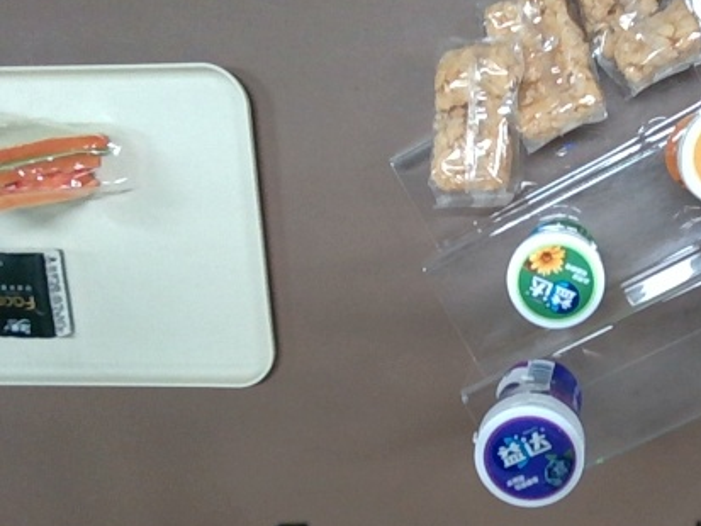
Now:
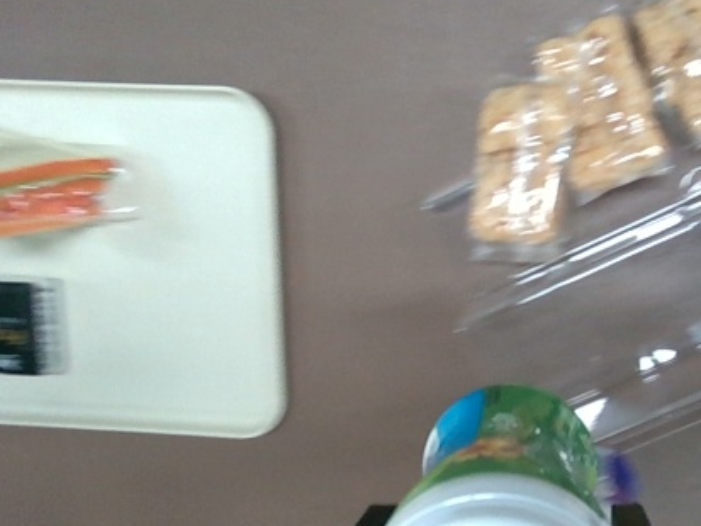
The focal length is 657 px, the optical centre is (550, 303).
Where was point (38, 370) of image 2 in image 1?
[47, 334]
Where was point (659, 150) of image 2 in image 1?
[594, 98]
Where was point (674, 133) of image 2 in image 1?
[615, 84]
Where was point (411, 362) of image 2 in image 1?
[387, 309]
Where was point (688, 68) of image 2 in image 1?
[619, 22]
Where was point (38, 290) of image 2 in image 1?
[46, 260]
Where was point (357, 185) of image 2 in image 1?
[328, 148]
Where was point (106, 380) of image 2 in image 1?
[111, 341]
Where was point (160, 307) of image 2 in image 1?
[156, 271]
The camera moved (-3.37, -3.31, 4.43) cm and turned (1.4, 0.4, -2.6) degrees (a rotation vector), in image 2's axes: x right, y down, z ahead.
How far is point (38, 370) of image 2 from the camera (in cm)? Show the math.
Match in image 1: (47, 334)
Lens distortion: too large to triangulate
Depth ~ 49.5 cm
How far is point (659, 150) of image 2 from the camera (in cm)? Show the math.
Match in image 1: (594, 98)
Lens distortion: small
Without the rotation = (594, 98) rotated by (-1.4, -0.4, 2.6) degrees = (598, 118)
Parallax in x = 598 - 659 = -61 px
Pixels from centre = 598 - 550 = 48 px
Depth = (focal length * move right - pixels from centre * move ahead) / parallax = (657 * (-3.37) - 48 * 4.43) / (-61) = (-2214.09 - 212.64) / (-61) = -2426.73 / (-61) = 39.8 cm
